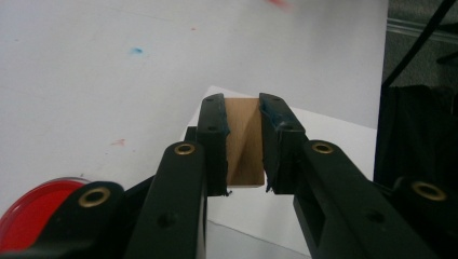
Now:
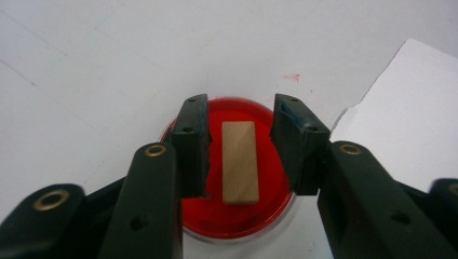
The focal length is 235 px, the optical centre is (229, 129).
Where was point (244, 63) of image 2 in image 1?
[79, 140]
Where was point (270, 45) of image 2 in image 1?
[100, 118]
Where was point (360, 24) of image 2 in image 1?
[173, 81]
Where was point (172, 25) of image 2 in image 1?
[14, 120]
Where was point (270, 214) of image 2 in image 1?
out of view
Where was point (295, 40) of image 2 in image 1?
[121, 108]
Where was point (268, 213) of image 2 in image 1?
out of view
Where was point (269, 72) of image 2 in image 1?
[100, 143]
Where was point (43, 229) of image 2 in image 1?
on the gripper
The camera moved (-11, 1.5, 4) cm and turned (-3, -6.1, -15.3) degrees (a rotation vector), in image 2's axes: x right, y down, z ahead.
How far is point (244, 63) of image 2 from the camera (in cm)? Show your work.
Match in image 1: (79, 140)
Lens distortion: small
Corrected for the turn = (79, 140) rotated by (3, 6.1, 15.3) degrees = (115, 93)
Parallax in x = 115 - 244 = -129 px
Pixels from centre = 115 - 229 = -114 px
Depth = (focal length * move right - pixels from centre * move ahead) / parallax = (235 * (-11) - (-114) * 4) / (-129) = (-2585 - (-456)) / (-129) = -2129 / (-129) = 16.5 cm
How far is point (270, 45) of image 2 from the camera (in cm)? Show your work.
Match in image 1: (100, 118)
Lens distortion: small
Corrected for the turn = (100, 118) rotated by (3, 6.1, 15.3) degrees = (138, 78)
Parallax in x = 138 - 270 = -132 px
Pixels from centre = 138 - 229 = -91 px
Depth = (focal length * move right - pixels from centre * move ahead) / parallax = (235 * (-11) - (-91) * 4) / (-132) = (-2585 - (-364)) / (-132) = -2221 / (-132) = 16.8 cm
